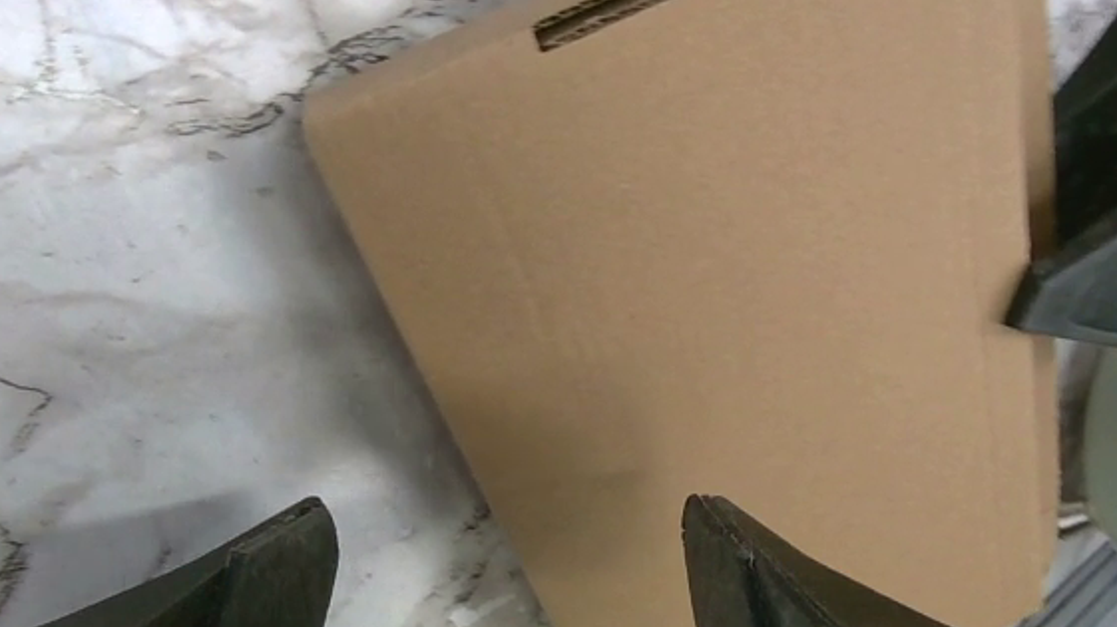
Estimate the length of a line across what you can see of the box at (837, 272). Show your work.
Physical size: about 14.7 cm
Opposite edges: (468, 457), (1047, 168)
Size in the image = sqrt((1047 - 468)^2 + (457 - 168)^2) = 647 px
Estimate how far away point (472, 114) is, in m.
0.132
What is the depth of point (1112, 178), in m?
0.214
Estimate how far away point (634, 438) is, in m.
0.168
